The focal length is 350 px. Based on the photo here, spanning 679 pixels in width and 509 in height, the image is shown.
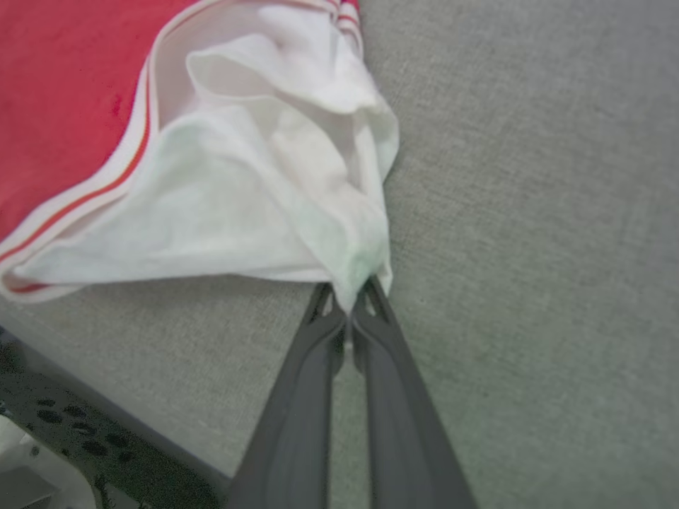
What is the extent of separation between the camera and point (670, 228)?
11.9 cm

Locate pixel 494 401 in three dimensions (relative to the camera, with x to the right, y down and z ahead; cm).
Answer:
(5.4, 5.1, 11.8)

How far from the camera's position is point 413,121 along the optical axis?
130 millimetres

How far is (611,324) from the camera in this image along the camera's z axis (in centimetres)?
11.6

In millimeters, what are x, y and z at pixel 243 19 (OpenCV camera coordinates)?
(-37, -90, 129)

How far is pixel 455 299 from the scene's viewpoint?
12.3cm

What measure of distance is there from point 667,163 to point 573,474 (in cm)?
11.8

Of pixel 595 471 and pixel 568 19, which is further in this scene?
pixel 568 19

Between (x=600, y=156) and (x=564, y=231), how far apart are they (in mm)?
33

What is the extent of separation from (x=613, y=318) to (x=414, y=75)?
11.5cm

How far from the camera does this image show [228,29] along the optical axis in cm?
12.9

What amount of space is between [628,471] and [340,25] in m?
0.190

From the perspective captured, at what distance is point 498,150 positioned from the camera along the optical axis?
0.412ft

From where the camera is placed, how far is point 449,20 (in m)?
0.135

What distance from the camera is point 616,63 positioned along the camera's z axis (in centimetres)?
13.2

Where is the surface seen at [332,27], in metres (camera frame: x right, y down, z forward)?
(-0.003, -0.085, 0.127)

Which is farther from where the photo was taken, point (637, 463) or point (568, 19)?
point (568, 19)

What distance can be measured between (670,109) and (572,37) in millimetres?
48

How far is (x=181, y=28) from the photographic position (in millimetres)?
130

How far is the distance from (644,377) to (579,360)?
0.077ft
